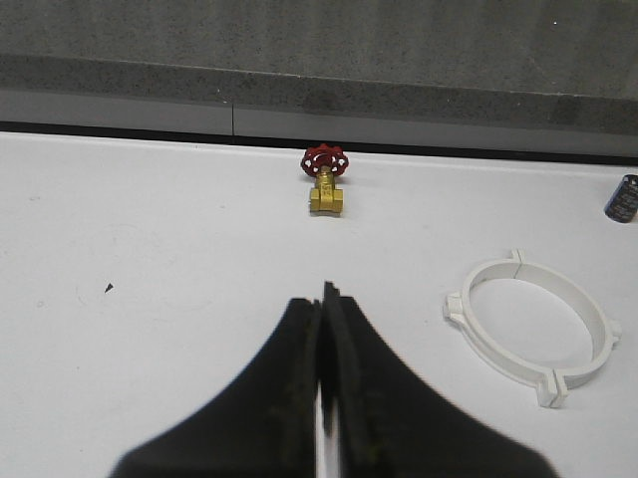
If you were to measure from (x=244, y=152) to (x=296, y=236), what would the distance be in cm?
15.4

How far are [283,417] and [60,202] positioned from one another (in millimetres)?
493

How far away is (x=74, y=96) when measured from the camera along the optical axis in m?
0.549

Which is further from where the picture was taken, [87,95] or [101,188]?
[87,95]

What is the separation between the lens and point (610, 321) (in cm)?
43.1

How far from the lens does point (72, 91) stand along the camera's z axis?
0.544m

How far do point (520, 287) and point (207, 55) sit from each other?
16.09 inches

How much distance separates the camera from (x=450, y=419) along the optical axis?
69 millimetres

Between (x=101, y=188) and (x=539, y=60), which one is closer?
(x=101, y=188)

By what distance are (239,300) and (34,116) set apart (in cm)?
35.6

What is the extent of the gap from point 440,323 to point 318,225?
0.155m

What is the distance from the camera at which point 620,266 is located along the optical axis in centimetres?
49.0

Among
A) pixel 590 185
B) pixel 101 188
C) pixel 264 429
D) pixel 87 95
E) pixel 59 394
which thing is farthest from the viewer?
pixel 590 185

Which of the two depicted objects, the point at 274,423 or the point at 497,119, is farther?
the point at 497,119

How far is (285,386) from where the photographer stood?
80 mm

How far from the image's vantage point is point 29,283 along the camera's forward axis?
411mm

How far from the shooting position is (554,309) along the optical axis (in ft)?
1.448

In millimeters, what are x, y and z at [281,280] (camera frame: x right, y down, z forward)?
(-34, 57, 438)

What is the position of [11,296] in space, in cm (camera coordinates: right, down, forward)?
(-25.0, 6.4, 40.0)

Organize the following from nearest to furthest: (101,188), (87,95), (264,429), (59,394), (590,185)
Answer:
(264,429) → (59,394) → (101,188) → (87,95) → (590,185)

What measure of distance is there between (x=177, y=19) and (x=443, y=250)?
0.419 metres

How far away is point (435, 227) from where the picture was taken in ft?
1.676

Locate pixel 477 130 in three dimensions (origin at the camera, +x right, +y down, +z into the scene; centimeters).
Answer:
(19.1, -10.4, 59.5)
